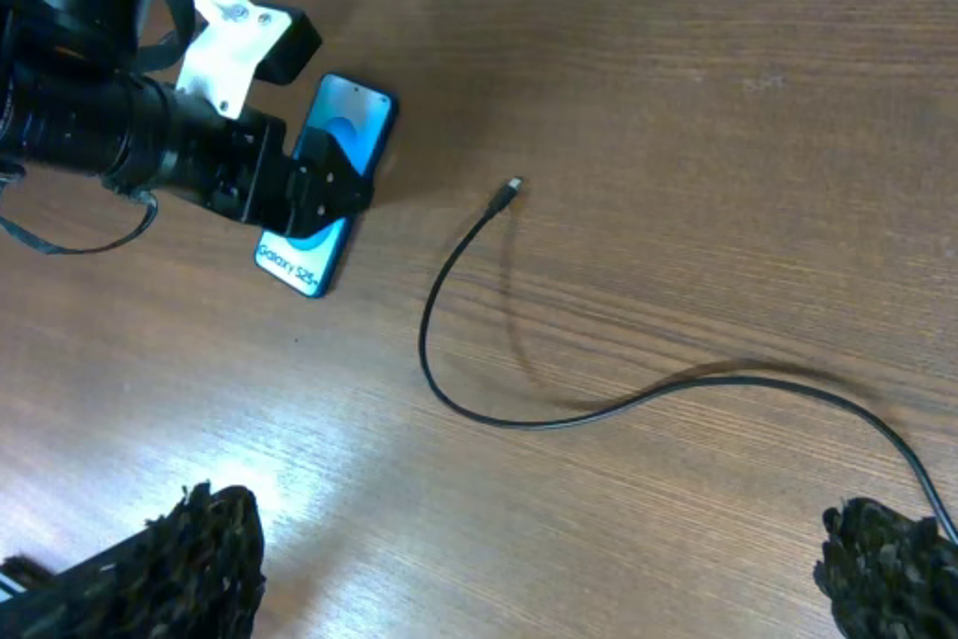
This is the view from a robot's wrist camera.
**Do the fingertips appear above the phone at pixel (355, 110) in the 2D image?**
no

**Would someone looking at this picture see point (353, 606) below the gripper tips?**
yes

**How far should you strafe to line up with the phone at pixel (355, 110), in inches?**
5.8 to the left

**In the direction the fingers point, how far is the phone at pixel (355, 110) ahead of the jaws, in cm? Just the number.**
38.3

